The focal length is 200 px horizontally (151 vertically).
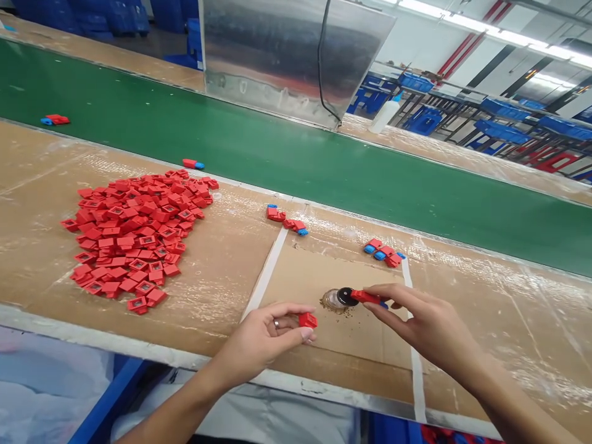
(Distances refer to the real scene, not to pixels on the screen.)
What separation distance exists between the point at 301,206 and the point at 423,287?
0.334 meters

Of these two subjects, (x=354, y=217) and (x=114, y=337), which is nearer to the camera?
(x=114, y=337)

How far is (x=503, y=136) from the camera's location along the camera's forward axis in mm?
3007

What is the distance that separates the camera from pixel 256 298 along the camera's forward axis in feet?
0.971

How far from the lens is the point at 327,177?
25.00 inches

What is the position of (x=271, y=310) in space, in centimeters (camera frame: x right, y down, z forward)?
(-3.1, 14.8, 24.3)

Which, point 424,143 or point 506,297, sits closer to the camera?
point 506,297

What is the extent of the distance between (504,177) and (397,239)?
39.63 inches

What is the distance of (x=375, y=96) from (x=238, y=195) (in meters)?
4.933

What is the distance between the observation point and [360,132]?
3.204ft

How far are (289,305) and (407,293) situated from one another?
0.145 metres

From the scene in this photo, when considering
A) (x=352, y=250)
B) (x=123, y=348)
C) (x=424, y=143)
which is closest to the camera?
(x=123, y=348)

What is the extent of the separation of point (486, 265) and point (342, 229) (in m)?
0.387

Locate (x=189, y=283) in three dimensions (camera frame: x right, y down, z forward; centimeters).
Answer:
(-16.4, 12.6, 28.7)

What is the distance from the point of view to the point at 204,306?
27.0 cm

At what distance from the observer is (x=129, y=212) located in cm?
29.2

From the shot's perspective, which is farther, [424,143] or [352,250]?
[424,143]

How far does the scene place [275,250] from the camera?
36.3cm

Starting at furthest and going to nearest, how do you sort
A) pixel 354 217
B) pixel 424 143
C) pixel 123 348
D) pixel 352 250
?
pixel 424 143 > pixel 354 217 > pixel 352 250 > pixel 123 348

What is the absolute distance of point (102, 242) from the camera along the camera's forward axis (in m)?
0.257

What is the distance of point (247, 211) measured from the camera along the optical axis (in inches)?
16.31

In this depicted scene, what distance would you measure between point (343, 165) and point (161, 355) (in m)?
0.757

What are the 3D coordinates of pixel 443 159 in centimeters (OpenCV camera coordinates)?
(69.1, -38.7, 99.4)
